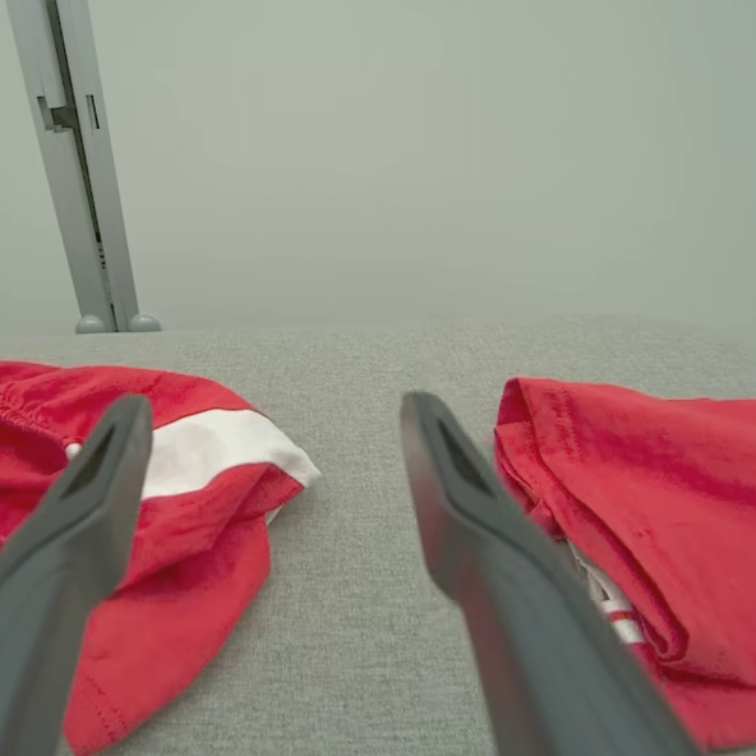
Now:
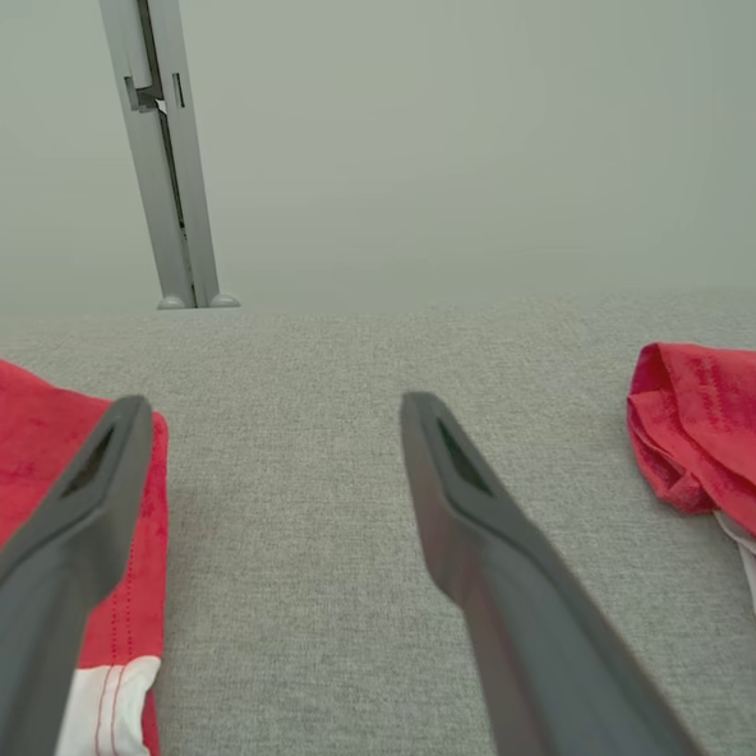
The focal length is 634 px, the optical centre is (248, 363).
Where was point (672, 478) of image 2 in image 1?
[528, 506]
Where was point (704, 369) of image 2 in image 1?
[559, 403]
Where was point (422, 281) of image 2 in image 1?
[337, 302]
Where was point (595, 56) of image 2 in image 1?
[494, 91]
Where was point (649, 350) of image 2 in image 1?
[511, 384]
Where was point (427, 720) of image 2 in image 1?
[282, 755]
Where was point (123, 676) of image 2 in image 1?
out of view
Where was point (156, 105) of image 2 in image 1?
[71, 125]
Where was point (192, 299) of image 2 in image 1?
[111, 319]
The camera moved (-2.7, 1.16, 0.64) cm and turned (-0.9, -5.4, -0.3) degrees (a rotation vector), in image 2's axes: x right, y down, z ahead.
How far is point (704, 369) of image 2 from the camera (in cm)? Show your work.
Same point in image 1: (559, 403)
Lens distortion: too large to triangulate
Depth by eye ≈ 26.7 cm
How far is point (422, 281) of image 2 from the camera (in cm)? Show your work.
Same point in image 1: (337, 302)
Lens distortion: small
Corrected for the turn = (337, 302) rotated by (0.9, 5.4, 0.3) degrees = (399, 291)
Parallax in x = 399 - 422 = -23 px
Pixels from centre = 399 - 248 = 151 px
Depth = (focal length * move right - pixels from centre * move ahead) / parallax = (634 * (-2.7) - 151 * 0.64) / (-23) = (-1711.8 - 96.64) / (-23) = -1808.44 / (-23) = 78.6 cm
